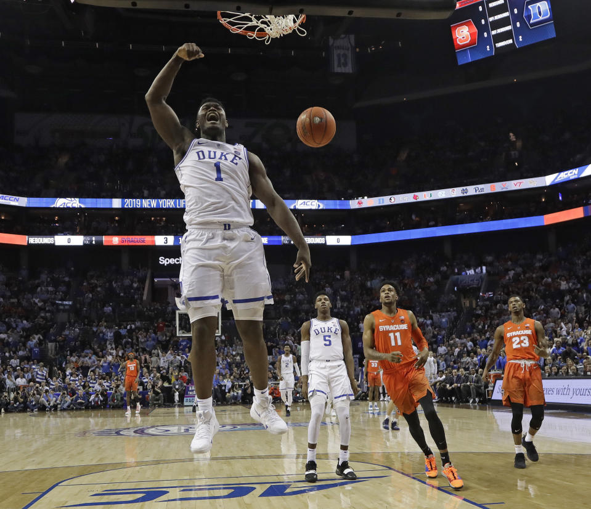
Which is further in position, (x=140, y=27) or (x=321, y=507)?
(x=140, y=27)

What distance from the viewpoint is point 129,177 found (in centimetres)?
3381

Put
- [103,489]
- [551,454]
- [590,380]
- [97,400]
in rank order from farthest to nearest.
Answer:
[97,400]
[590,380]
[551,454]
[103,489]

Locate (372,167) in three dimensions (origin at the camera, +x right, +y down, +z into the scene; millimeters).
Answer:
(4661, -5276, 36375)

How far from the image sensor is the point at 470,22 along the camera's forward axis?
29.4 m

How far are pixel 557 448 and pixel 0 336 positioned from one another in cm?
2271

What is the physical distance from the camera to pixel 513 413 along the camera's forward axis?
7434 millimetres

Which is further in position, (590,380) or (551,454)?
(590,380)

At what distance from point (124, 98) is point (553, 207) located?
24195 millimetres

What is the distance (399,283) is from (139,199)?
48.3ft

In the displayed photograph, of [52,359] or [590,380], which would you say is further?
[52,359]

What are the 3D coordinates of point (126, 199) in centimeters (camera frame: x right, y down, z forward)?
(-904, -295, 3219)

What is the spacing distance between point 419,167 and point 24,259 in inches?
897

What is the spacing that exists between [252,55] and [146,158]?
8.40 meters

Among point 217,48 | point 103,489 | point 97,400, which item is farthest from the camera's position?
point 217,48

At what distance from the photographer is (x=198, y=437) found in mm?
3566

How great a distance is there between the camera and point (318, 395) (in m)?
7.14

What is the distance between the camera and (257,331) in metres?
3.81

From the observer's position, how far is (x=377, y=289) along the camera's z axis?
32781 millimetres

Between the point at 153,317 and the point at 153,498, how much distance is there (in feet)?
78.9

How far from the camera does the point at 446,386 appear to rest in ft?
63.8

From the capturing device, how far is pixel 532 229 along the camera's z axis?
109 feet

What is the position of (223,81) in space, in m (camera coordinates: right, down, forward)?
(-4.20, -10.07, 35.03)
